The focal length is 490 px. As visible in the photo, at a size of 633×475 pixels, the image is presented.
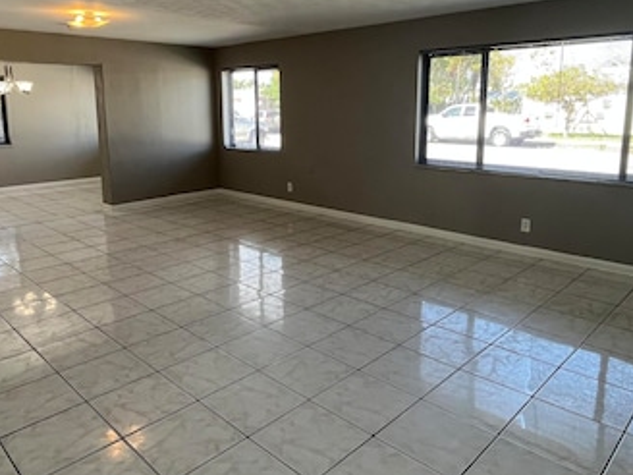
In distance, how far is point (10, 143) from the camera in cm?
783

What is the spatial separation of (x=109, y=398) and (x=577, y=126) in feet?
13.8

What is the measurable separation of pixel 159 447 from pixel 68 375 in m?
0.90

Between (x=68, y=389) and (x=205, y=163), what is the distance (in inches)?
215

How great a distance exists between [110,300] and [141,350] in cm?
96

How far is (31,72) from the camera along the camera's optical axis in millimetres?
7906

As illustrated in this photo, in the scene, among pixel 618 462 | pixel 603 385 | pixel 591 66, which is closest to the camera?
pixel 618 462

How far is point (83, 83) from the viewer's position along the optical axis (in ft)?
27.7

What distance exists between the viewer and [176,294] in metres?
3.93

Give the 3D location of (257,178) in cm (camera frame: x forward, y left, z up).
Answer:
(727, 90, 93)

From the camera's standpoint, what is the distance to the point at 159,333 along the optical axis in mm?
3264

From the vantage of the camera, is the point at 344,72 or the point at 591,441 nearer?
the point at 591,441

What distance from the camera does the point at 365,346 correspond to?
310cm

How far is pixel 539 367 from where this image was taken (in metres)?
2.89

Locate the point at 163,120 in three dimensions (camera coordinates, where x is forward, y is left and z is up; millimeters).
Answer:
(7000, 2287, 1766)

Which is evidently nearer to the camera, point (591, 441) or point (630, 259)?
point (591, 441)

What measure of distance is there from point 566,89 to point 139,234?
4.71m

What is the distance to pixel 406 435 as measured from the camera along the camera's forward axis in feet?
7.60

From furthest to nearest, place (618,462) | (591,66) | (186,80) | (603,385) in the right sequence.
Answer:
(186,80)
(591,66)
(603,385)
(618,462)

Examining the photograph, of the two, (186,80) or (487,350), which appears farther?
(186,80)

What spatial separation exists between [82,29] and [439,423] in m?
5.77

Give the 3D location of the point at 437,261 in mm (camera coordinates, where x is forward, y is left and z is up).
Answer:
(4681, -1132, -197)

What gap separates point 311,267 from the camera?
4.56 metres
